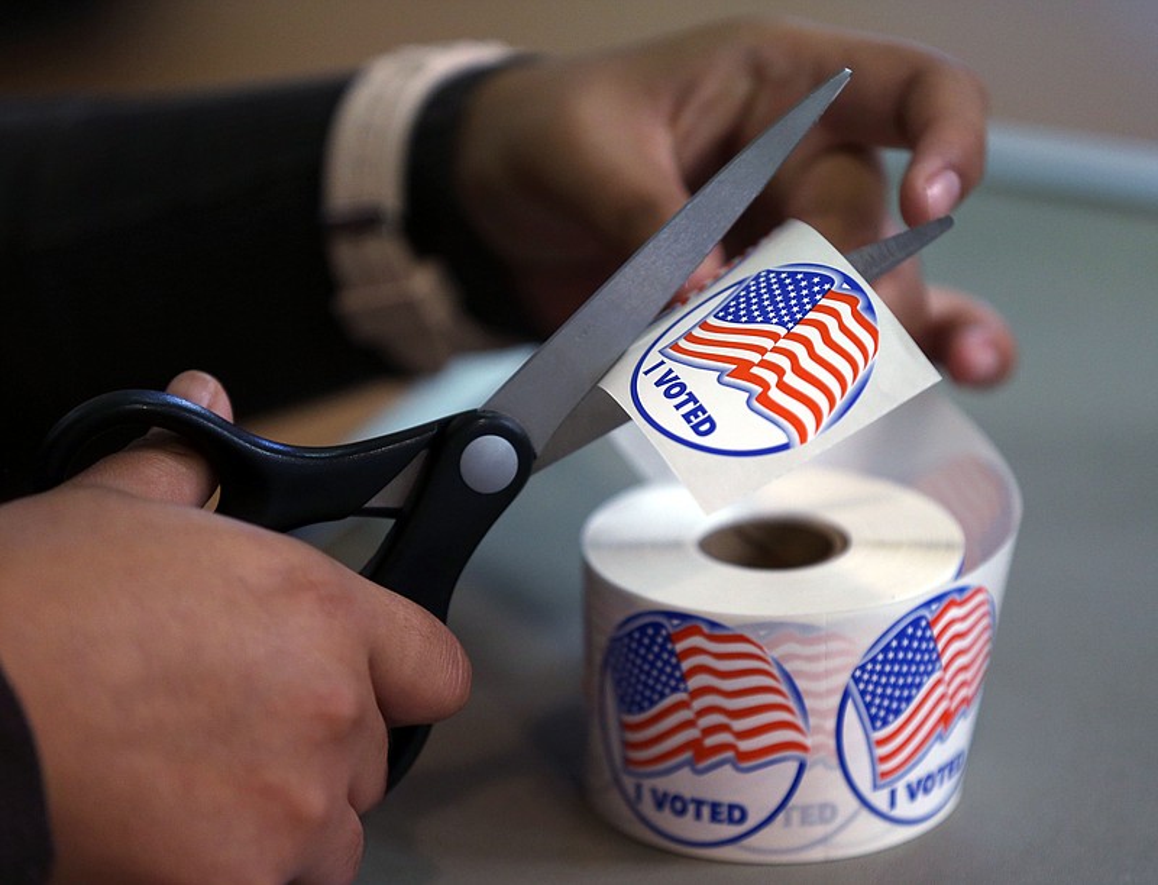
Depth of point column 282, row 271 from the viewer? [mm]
628 millimeters
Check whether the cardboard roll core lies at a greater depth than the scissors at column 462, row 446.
Yes
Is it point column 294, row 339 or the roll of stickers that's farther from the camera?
Point column 294, row 339
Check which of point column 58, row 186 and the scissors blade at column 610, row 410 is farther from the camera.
Point column 58, row 186
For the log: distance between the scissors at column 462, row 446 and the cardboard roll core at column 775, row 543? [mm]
94 millimeters
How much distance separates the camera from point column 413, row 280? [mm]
615 millimeters
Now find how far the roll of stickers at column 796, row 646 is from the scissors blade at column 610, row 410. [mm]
56 millimeters
